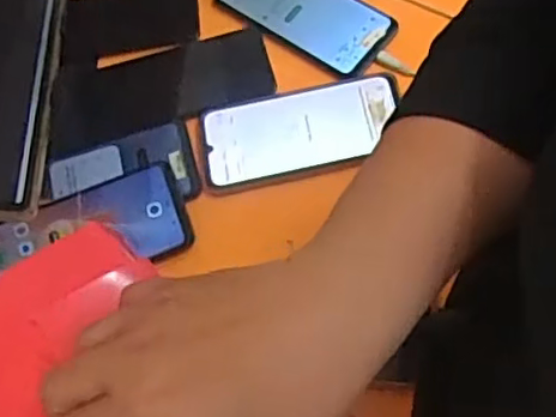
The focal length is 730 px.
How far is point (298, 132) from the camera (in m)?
0.600
